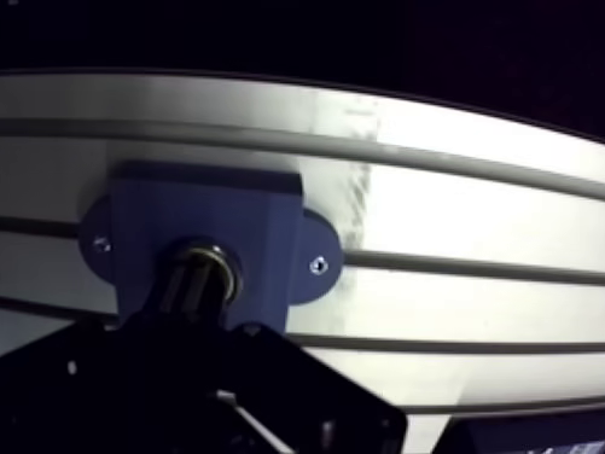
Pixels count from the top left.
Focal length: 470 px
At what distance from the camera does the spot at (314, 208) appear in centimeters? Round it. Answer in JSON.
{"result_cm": 20}
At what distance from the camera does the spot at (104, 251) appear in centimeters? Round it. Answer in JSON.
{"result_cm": 19}
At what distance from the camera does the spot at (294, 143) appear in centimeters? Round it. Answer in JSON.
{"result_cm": 19}
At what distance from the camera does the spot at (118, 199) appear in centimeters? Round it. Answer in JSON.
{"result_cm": 17}
